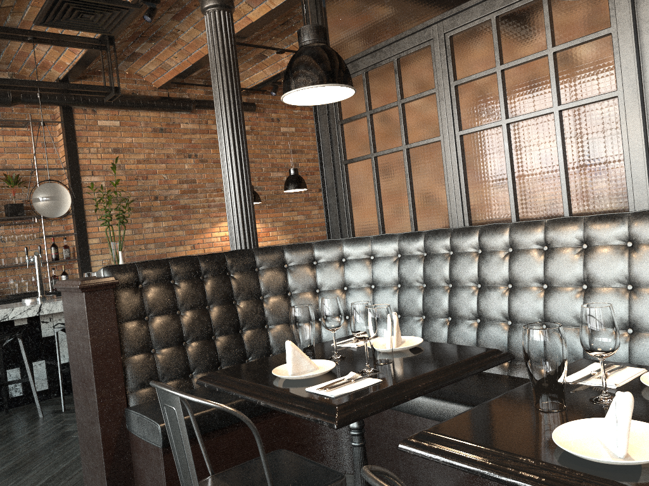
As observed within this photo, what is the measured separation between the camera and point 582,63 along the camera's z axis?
2.80m

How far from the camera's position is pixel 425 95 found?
11.7 feet

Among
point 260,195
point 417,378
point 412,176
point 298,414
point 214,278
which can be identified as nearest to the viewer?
point 298,414

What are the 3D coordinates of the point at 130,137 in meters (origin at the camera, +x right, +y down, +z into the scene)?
(-2.60, -1.42, 7.51)

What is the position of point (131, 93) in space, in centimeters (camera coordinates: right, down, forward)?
(-259, -201, 755)

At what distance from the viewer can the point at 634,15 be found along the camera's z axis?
2578mm

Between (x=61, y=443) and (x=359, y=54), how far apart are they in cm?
341

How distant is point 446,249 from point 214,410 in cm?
143

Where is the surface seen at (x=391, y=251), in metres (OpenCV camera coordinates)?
(0.39, 0.05, 3.28)

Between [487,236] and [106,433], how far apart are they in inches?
82.6

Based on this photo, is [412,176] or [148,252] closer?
[412,176]

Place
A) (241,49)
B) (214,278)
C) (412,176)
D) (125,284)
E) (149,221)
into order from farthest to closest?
(149,221), (241,49), (412,176), (214,278), (125,284)

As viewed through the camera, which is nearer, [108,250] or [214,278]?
[214,278]

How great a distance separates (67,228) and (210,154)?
2199mm

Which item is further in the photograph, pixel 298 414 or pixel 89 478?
pixel 89 478

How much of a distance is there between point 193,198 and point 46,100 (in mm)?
2237

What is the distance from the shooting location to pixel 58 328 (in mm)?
4876

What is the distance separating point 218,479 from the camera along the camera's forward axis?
191 centimetres

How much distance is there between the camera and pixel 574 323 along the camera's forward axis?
2.41 metres

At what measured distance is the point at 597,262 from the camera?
2.35m

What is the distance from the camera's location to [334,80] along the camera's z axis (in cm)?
204

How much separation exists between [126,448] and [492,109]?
268 cm

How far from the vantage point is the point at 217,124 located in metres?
3.95
